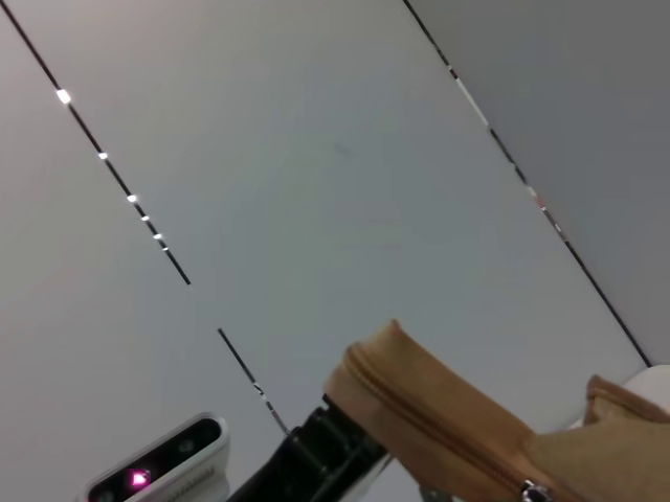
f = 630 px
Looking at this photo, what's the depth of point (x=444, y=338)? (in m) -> Somewhere near 0.766 metres.
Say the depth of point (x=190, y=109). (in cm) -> Somewhere near 75.4 centimetres.
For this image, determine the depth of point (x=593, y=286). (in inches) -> I'd estimate 31.2 inches.
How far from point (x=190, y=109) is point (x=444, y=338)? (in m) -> Around 0.409 metres, point to point.
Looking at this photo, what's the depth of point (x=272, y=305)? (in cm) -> 74.5 centimetres.
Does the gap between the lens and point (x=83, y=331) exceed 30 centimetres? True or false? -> True
